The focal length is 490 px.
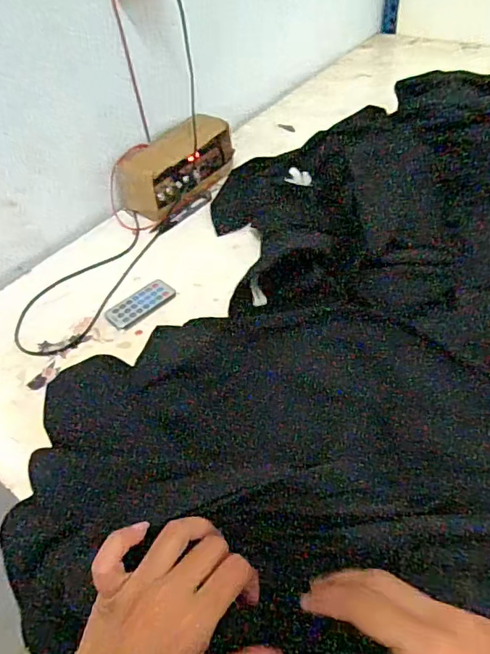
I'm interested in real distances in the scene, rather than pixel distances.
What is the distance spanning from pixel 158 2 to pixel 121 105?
0.142 m

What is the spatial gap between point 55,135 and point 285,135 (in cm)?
39.0

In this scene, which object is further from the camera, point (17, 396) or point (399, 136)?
point (399, 136)

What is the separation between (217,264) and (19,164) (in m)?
0.272

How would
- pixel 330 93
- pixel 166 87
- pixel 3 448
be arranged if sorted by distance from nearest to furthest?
1. pixel 3 448
2. pixel 166 87
3. pixel 330 93

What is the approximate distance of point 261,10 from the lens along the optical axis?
87.9 centimetres

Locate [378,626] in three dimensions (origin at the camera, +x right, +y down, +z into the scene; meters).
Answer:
(0.069, 0.153, 0.251)

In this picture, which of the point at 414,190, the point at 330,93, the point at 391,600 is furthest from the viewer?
the point at 330,93

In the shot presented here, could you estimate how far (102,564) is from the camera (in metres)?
0.286

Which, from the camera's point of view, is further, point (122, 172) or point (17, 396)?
point (122, 172)

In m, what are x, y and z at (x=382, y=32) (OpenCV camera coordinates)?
(0.314, -0.671, 1.115)

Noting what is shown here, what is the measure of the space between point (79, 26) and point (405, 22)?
0.806 metres

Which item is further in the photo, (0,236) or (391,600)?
(0,236)

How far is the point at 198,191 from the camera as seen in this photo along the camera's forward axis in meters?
0.738

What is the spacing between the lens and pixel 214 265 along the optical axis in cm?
65.3

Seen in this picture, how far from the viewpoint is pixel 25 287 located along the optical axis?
62.8cm

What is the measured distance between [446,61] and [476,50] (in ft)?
0.248

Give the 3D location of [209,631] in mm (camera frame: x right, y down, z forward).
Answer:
(-20, 173, 278)

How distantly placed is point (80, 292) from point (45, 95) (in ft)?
0.801

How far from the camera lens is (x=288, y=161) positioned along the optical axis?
71.3 cm

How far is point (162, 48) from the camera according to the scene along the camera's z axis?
696 millimetres

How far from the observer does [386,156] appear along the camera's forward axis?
0.608 metres

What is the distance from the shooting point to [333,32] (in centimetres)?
103.3
